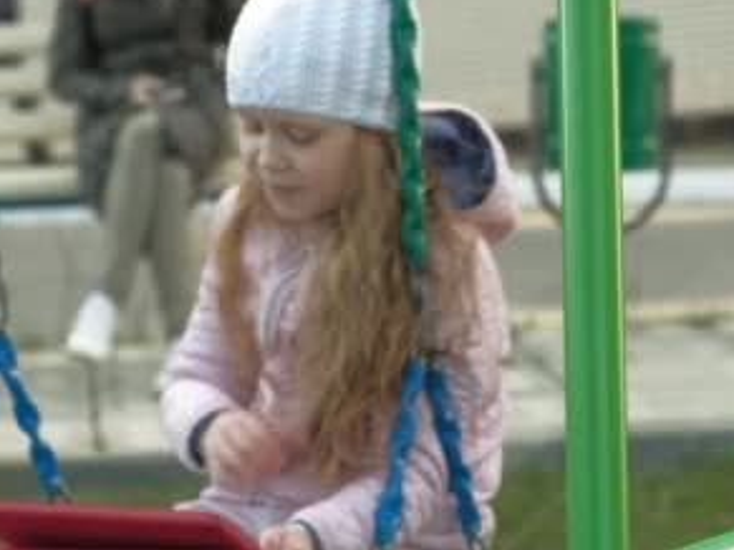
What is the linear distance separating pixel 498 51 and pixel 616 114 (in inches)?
1156

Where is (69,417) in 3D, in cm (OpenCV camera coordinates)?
(-68, 33, 1221)

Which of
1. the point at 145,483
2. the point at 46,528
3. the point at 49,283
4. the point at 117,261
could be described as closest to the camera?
the point at 46,528

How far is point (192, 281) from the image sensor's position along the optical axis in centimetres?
1375

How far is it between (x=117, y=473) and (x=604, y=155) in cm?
553

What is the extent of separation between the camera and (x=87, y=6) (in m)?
13.8

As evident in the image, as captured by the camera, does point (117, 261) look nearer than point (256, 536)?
No

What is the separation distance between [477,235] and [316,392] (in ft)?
0.92

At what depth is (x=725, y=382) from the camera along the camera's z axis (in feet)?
41.3

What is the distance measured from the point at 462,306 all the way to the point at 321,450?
0.75ft

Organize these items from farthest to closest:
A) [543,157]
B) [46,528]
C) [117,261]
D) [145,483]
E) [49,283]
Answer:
[543,157] > [49,283] > [117,261] > [145,483] > [46,528]

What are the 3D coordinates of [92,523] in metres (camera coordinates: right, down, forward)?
(-0.28, 0.26, 5.51)

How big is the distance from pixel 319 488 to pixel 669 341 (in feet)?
26.3

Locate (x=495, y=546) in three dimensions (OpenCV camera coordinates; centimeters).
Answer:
(24, 51, 1002)

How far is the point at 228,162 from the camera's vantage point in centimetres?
1384

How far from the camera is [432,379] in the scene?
579cm

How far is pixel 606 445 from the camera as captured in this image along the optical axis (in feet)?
18.7

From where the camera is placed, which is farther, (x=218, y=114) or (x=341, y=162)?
(x=218, y=114)

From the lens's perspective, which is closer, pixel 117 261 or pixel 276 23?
pixel 276 23

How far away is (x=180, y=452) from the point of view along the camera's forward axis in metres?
6.13

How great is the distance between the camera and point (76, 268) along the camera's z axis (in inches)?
724

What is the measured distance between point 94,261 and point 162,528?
13.4 metres

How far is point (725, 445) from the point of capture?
451 inches
